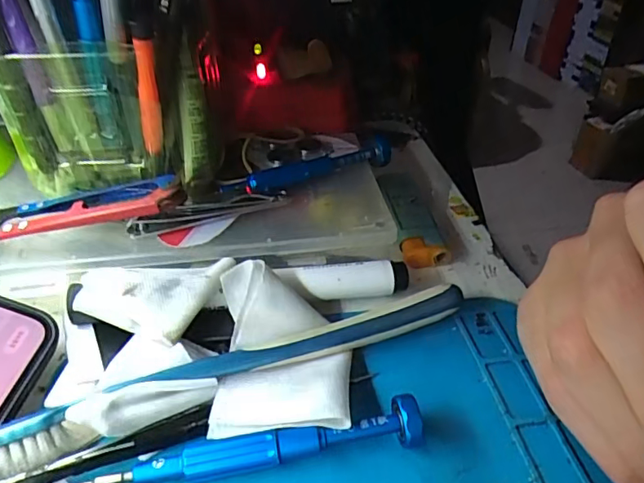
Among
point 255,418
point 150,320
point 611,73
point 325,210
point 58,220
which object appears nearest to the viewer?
point 255,418

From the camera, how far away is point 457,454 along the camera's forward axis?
0.572 ft

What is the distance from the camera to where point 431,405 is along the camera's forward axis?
0.190m

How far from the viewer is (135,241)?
22.4cm

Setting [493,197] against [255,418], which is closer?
[255,418]

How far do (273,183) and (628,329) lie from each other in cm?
16.4

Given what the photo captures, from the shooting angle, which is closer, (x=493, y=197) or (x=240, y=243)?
(x=240, y=243)

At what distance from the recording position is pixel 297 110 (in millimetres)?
307

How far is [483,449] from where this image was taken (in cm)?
17.6

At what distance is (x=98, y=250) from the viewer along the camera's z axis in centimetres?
21.9

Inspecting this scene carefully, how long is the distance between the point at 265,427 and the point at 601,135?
6.982ft

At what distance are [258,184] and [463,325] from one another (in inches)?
4.48

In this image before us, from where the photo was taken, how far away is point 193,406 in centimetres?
18.1

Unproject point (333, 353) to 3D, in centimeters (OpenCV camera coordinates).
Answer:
(0.4, 4.3, 20.2)

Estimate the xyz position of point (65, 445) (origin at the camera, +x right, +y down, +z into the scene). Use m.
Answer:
(-0.082, 0.065, 0.168)

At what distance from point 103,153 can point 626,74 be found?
2158 mm

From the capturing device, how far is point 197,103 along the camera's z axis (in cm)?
23.1

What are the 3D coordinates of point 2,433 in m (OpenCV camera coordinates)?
(-0.097, 0.059, 0.160)

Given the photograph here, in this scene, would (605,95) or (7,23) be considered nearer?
(7,23)

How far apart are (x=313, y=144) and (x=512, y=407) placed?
168 millimetres

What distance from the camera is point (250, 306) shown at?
0.671 ft

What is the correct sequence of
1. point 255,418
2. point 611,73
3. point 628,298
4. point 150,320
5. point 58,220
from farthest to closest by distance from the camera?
point 611,73 > point 58,220 > point 150,320 > point 255,418 > point 628,298
